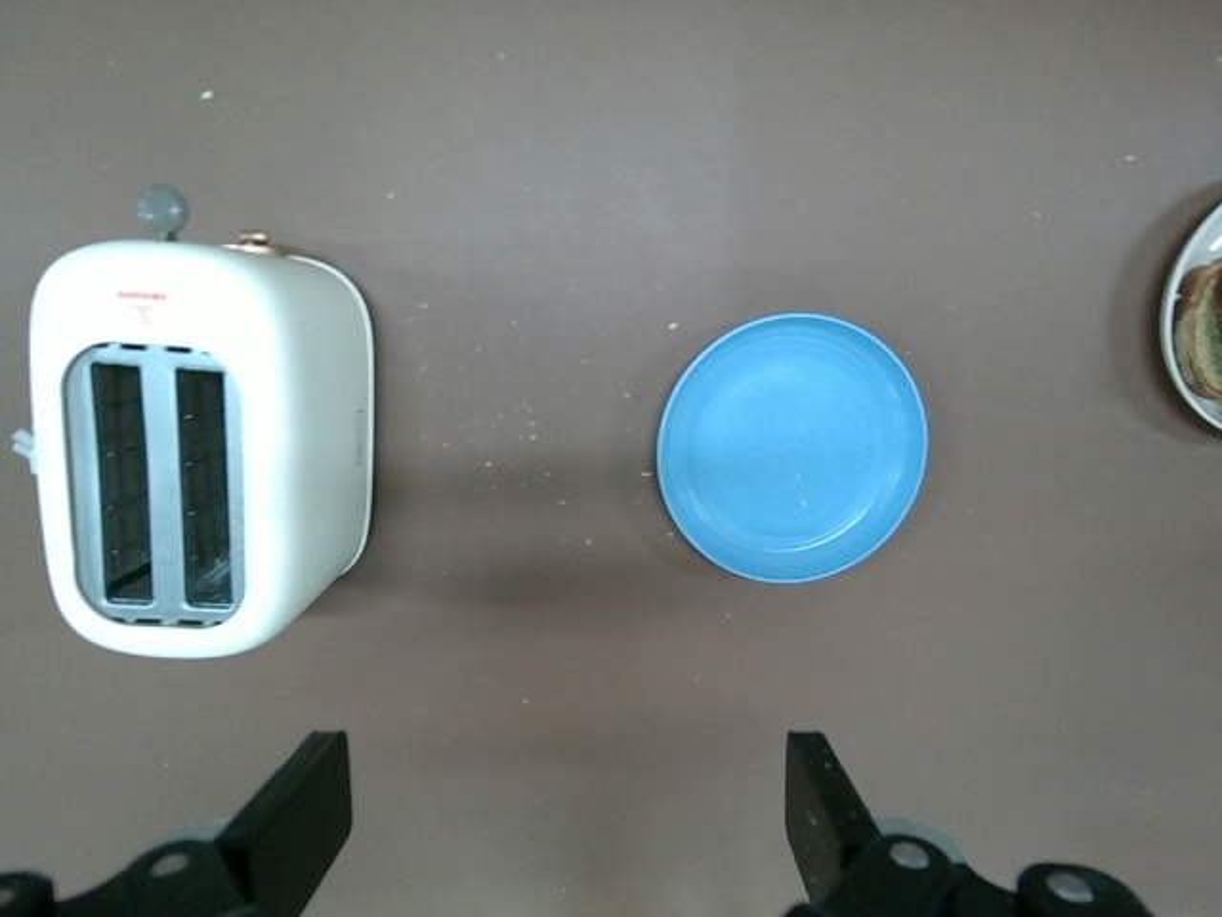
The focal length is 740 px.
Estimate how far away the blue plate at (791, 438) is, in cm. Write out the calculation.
True size ≈ 19.9 cm
Edges: (657, 447), (927, 447)
Size in pixels = 927 - 657 = 270 px
Distance = focal length · true size / size in pixels = 740 · 19.9 / 270 = 54.5 cm
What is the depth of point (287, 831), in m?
0.122
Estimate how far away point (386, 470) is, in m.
0.546
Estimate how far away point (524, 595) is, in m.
0.571
